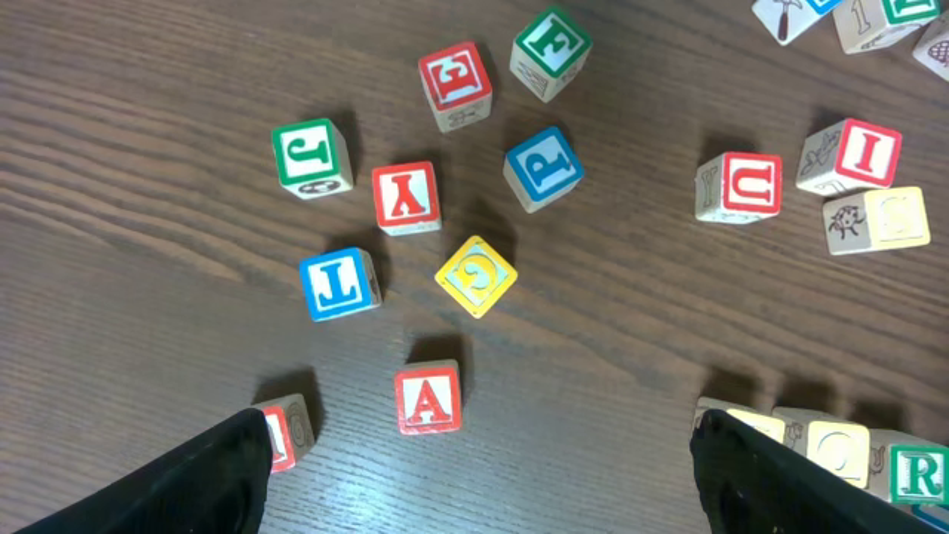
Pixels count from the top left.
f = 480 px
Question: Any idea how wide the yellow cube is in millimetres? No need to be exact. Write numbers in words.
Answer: thirty millimetres

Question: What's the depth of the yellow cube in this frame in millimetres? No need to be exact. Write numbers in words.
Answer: two hundred thirty-four millimetres

